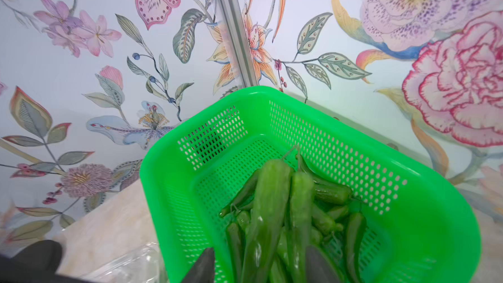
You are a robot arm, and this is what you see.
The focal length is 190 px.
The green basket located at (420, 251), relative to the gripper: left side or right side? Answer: right
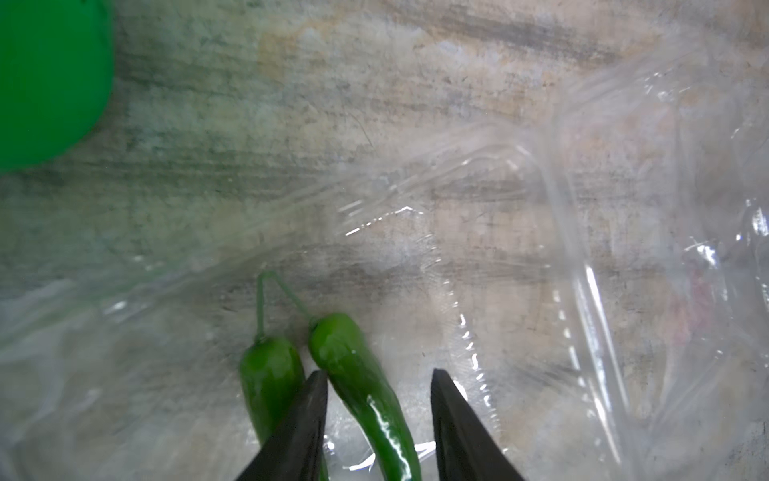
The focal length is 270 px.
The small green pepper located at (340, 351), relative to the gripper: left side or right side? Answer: left
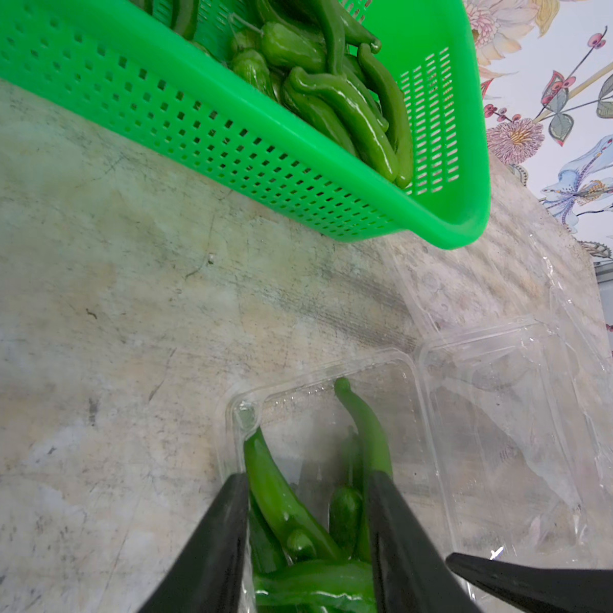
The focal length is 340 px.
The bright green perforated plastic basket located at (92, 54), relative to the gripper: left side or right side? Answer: left
